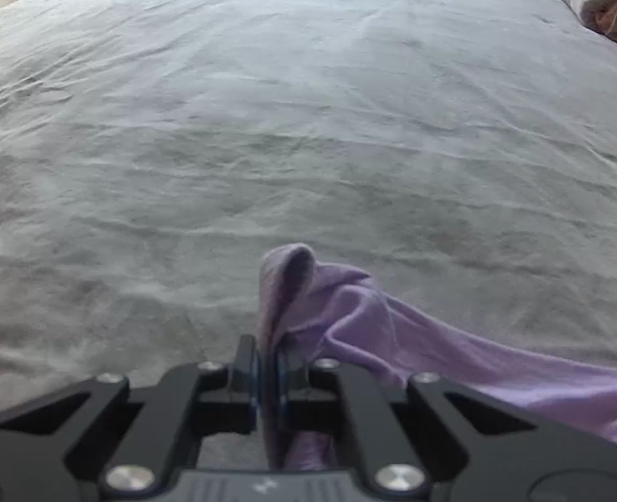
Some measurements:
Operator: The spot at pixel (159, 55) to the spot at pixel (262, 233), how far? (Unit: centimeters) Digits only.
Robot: 36.2
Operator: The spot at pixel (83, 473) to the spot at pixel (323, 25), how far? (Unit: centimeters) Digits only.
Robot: 66.2
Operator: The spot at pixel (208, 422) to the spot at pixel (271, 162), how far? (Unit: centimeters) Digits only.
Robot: 25.7
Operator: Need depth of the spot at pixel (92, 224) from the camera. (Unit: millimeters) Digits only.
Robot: 274
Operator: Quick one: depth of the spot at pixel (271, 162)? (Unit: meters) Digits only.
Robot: 0.331
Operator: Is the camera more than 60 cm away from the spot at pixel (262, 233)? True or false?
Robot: False
